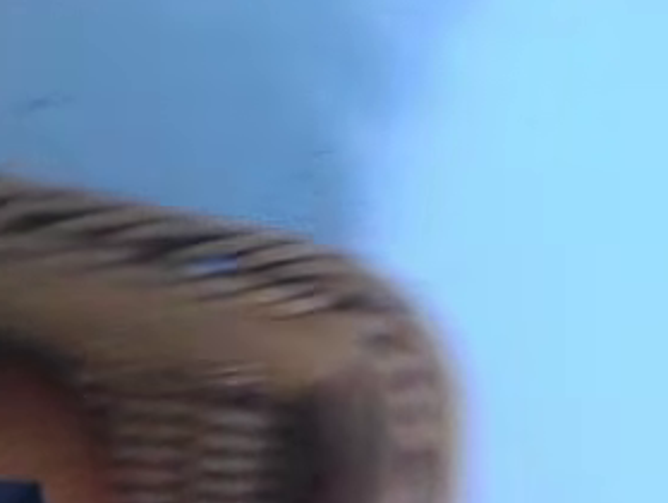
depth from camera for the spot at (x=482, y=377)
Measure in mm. Roughly 300mm.
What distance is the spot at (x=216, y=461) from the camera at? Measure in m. 0.300m from the camera.
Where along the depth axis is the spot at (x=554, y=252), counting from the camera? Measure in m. It's about 0.301m away.
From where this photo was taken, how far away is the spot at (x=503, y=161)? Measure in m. 0.304m or so.
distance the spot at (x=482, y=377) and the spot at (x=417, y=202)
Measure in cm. Approximately 4.7cm.
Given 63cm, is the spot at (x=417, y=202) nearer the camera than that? yes
